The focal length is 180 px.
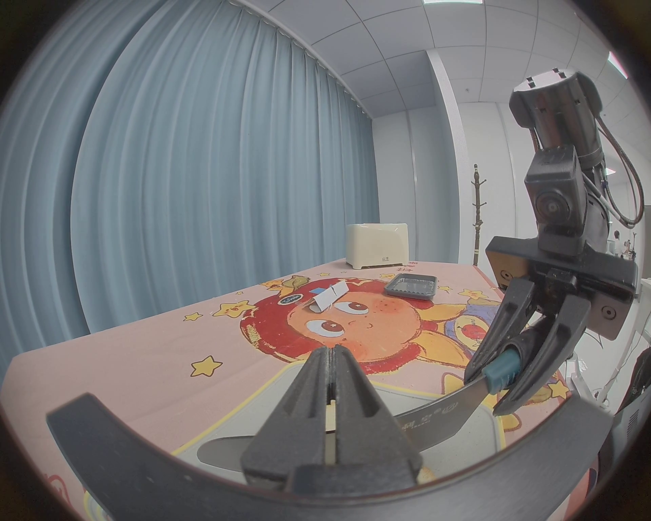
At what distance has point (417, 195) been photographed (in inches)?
91.02

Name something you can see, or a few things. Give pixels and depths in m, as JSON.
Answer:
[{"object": "dark square tray", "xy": [412, 286], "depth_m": 0.387}]

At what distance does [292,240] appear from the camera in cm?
126.3

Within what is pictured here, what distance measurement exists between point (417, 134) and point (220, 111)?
2.668 meters

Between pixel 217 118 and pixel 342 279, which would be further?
pixel 217 118

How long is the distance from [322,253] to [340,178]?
83.1 cm

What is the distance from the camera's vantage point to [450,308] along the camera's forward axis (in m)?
0.267

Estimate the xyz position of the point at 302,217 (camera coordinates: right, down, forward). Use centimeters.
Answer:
(-17.4, -33.2, 132.9)

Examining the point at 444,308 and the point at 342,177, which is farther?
the point at 342,177

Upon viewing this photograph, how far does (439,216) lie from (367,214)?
105.7cm

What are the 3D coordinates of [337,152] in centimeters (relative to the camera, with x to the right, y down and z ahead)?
(13.1, -113.2, 165.9)

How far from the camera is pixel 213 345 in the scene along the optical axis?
193 millimetres

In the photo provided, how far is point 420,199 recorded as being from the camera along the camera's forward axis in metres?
2.299

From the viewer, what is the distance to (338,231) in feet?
5.742

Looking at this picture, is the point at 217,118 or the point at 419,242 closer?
the point at 217,118

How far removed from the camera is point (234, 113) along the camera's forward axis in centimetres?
75.7

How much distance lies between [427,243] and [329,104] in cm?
218.2

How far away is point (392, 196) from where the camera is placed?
2.515 metres
